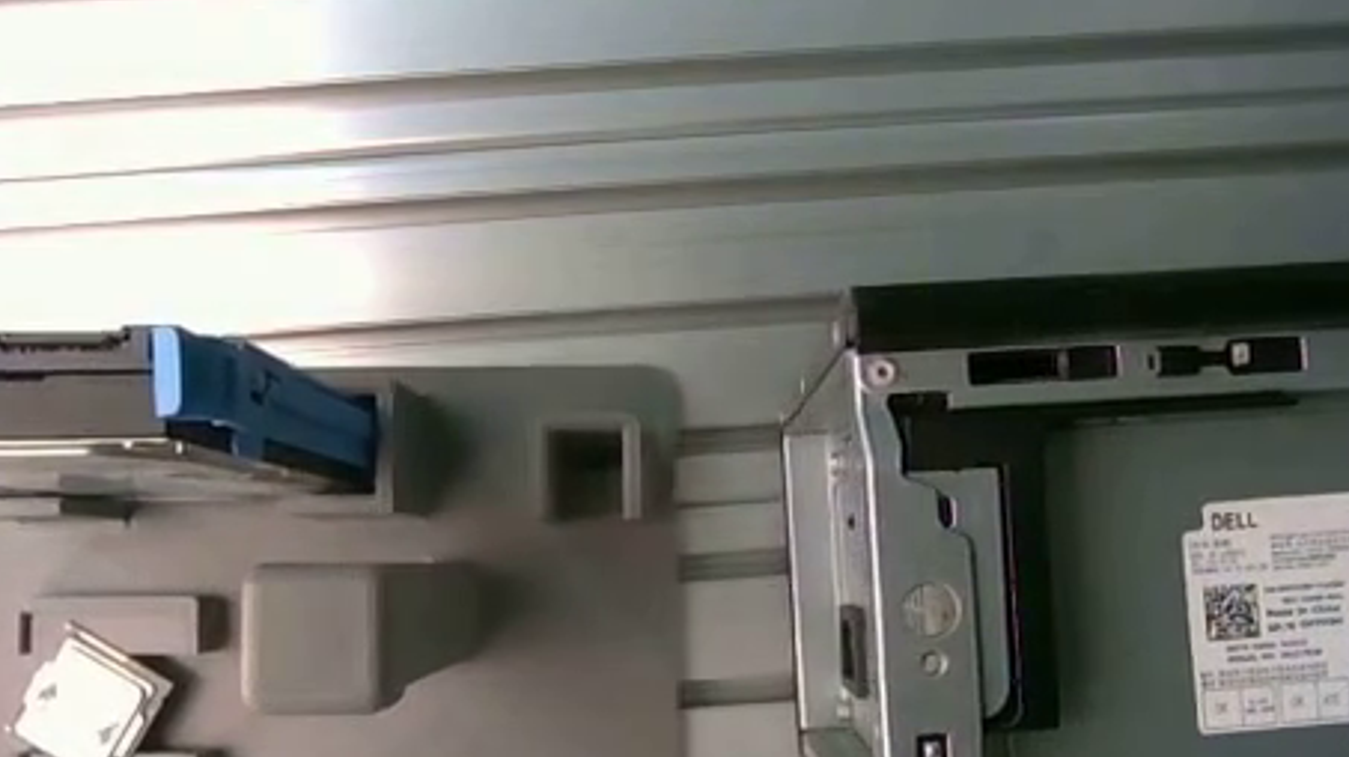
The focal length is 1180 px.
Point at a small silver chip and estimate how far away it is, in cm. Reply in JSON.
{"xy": [87, 704], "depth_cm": 35.0}
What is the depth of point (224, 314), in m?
0.375
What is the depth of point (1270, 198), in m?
0.382
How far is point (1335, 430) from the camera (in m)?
0.219
